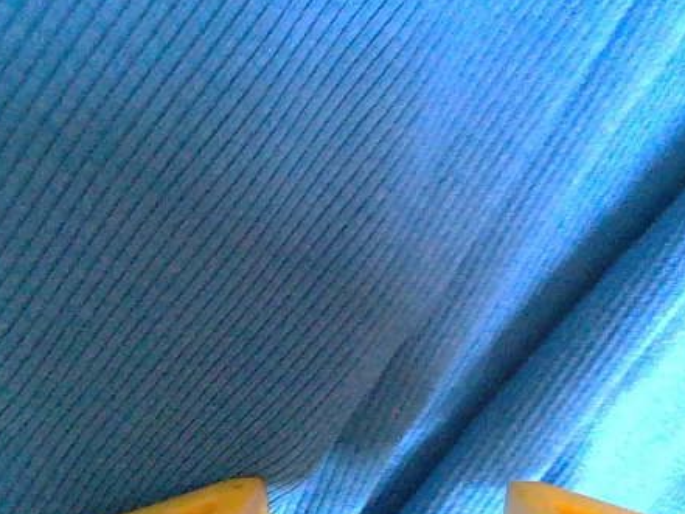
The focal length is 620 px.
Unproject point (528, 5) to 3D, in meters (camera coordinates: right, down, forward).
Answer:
(0.025, -0.034, 0.082)

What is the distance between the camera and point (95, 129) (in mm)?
71

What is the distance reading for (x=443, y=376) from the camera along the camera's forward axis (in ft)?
0.326

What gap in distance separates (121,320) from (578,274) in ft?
0.244

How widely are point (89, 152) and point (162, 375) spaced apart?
30mm

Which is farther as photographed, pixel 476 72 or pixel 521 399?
pixel 521 399

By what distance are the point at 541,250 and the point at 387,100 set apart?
0.039m

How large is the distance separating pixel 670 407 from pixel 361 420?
71mm

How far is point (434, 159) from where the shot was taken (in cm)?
8.3

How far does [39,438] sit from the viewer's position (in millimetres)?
80

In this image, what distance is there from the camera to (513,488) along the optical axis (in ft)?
0.284

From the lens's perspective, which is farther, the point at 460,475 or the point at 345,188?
the point at 460,475

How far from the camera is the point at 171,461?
0.086 metres

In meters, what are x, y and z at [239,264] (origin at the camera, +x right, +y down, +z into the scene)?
(-0.013, 0.001, 0.080)

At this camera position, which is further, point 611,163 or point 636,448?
point 636,448

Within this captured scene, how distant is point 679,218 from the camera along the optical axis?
10.2 cm

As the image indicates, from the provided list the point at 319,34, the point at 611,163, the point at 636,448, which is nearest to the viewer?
the point at 319,34

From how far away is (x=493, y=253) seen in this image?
94mm

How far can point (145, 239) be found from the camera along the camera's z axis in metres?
0.076

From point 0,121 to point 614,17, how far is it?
0.263 ft

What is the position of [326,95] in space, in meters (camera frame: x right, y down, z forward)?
(-0.002, -0.020, 0.076)

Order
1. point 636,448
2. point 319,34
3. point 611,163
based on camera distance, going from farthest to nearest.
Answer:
point 636,448 > point 611,163 > point 319,34

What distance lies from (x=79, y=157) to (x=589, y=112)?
70 mm
